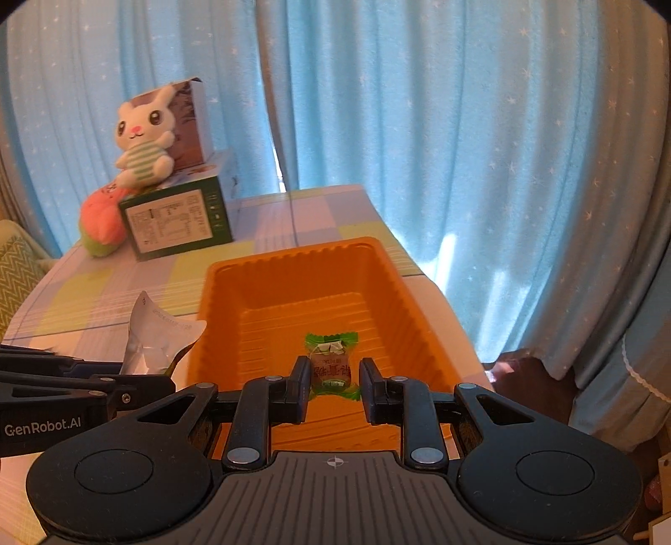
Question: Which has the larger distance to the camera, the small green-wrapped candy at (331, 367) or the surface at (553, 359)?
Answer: the surface at (553, 359)

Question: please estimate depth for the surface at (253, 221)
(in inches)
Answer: about 23.6 inches

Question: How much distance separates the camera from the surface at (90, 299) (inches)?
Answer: about 17.2 inches

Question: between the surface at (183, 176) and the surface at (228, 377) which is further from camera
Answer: the surface at (183, 176)

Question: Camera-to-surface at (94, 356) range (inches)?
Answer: about 13.2 inches

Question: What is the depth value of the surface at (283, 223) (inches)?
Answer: about 23.1 inches

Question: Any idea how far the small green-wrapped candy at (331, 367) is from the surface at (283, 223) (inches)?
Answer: about 19.0 inches

